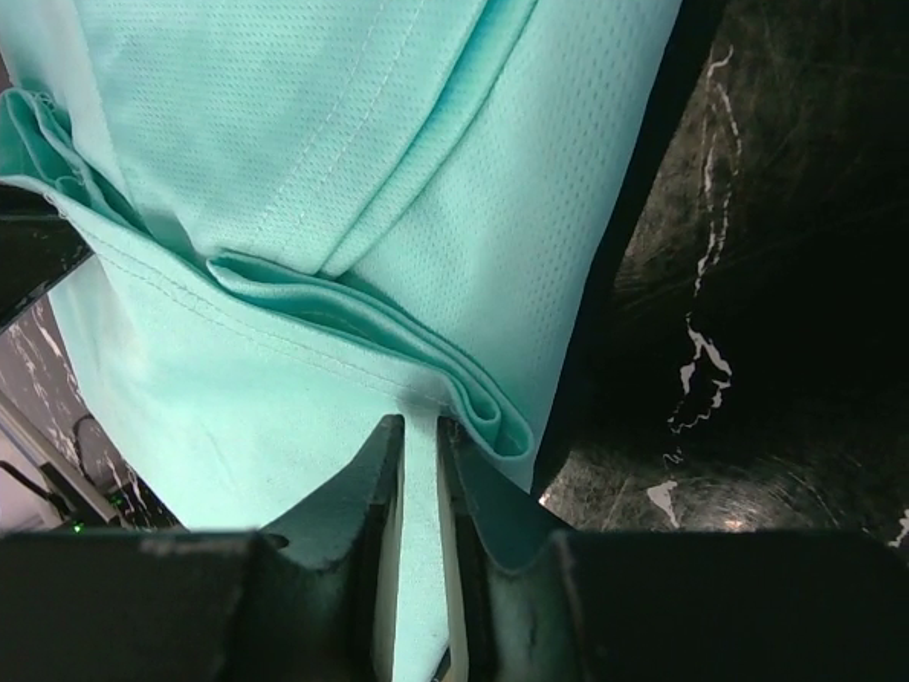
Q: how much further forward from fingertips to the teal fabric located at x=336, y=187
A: 2.3 centimetres.
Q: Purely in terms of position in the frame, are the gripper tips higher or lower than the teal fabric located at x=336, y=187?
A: Lower.
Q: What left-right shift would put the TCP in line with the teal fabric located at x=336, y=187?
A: Left by 1.6 centimetres.
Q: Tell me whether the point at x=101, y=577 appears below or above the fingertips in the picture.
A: Below.
